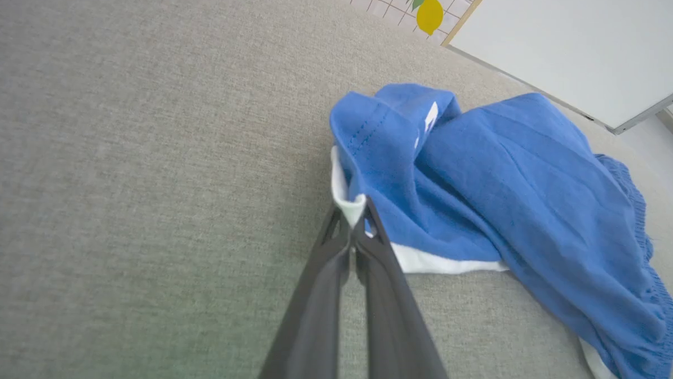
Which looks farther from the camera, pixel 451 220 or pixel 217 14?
pixel 217 14

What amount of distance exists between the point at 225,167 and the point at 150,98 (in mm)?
52

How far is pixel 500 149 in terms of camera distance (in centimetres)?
15.2

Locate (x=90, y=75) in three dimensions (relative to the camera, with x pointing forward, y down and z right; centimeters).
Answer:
(12.9, -5.5, -12.0)

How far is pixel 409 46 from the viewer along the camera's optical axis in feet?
0.889

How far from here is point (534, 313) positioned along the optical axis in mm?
168

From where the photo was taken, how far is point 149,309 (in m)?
0.101

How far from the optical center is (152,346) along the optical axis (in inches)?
3.84

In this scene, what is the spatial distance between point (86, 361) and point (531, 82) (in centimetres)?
143.3

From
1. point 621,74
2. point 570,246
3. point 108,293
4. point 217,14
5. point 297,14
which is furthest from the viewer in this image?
point 621,74

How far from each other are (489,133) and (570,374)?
15.9 centimetres

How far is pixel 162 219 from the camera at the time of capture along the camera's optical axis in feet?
0.377

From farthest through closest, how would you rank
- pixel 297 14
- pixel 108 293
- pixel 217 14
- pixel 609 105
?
pixel 609 105 > pixel 297 14 > pixel 217 14 > pixel 108 293

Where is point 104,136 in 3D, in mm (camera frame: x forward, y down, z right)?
(120, -23, -103)

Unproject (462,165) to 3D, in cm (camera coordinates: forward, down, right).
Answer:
(15.4, -1.4, 7.2)

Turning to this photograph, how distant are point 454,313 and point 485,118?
0.114 meters

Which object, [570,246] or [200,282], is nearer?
[200,282]

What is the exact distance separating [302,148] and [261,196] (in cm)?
3.8

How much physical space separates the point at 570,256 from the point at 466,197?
0.213 ft

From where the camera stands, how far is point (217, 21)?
0.586ft

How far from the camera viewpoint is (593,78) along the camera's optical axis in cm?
105.7

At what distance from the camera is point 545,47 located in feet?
3.156

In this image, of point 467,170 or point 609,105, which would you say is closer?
point 467,170
